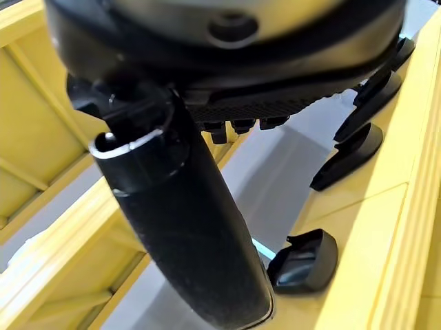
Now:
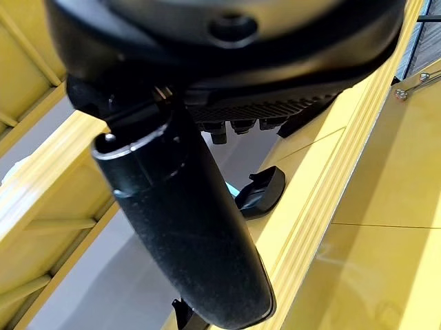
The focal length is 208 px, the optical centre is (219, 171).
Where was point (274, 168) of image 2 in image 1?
[320, 231]
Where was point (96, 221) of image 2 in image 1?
[111, 295]
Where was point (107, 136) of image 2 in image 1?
on the gripper
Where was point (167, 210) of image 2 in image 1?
on the gripper
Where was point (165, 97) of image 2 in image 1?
on the gripper
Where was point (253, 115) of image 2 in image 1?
on the gripper
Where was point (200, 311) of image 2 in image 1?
on the gripper
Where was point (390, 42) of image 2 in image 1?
on the gripper
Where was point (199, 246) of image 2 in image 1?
on the gripper
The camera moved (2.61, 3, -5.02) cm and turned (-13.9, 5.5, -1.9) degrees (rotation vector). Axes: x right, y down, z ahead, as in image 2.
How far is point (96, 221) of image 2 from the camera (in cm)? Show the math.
Same point in image 1: (111, 295)
Lens distortion: small
Corrected for the turn = (111, 295) rotated by (13.9, -5.5, 1.9) degrees = (94, 235)
Shift in y = 235 - 221 = 14 px
Pixels from centre = 235 - 171 = 64 px
Depth = (focal length * move down - pixels from centre * move ahead) / shift = (208 * 3 - 64 * (-5.02)) / 14 = (624 - (-321.28)) / 14 = 945.28 / 14 = 67.5 cm
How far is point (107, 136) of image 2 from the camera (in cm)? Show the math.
Same point in image 1: it moves with the camera, so can't triangulate
Estimated depth: about 6.0 cm
